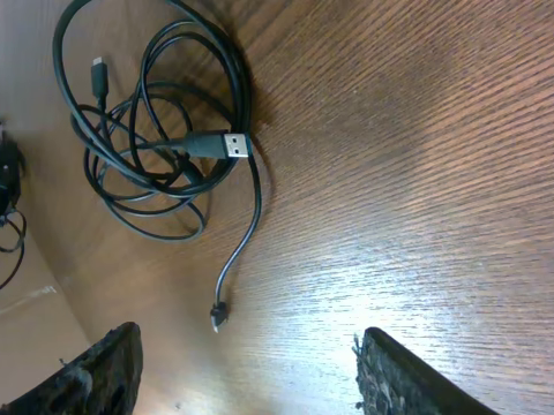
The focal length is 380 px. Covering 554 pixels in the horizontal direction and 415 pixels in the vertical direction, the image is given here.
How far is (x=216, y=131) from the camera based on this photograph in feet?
0.630

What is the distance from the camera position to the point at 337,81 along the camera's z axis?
0.512 ft

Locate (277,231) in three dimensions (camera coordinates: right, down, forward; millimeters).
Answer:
(0, 14, 222)

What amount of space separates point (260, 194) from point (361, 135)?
72 mm

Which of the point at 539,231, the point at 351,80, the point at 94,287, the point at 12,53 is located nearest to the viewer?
the point at 539,231

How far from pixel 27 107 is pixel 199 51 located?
0.416 metres

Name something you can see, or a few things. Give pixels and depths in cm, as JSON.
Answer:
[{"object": "USB plug", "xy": [236, 146], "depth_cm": 19.1}]

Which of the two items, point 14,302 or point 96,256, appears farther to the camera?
point 14,302

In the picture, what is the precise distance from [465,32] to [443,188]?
54 millimetres

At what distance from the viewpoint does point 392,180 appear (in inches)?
6.19

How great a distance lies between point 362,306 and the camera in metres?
0.198

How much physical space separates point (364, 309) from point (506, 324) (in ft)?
0.216

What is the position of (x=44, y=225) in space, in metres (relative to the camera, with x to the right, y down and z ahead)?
(-0.477, 0.037, 0.737)

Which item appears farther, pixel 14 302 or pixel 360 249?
pixel 14 302

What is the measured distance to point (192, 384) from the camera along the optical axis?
17.86 inches

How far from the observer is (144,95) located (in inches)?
8.66

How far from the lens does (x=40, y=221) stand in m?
0.741

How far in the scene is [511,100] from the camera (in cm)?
11.9
